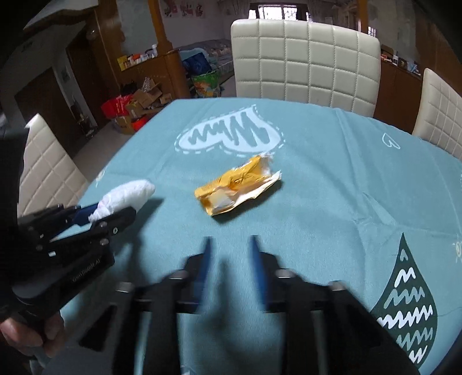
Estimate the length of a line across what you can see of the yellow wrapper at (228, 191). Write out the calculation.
Real size ≈ 7.6 cm
Edges: (203, 206), (269, 168)
Apparent size = √((269 − 203)² + (206 − 168)²) = 76 px
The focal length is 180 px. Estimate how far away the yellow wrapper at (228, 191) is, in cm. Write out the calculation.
Distance = focal length × real size / apparent size = 180 × 7.6 / 76 = 18.0 cm
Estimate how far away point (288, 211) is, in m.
0.17
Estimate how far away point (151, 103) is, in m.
1.79
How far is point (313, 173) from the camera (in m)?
0.19
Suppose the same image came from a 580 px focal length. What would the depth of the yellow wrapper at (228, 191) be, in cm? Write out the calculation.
Distance = focal length × real size / apparent size = 580 × 7.6 / 76 = 58.0 cm
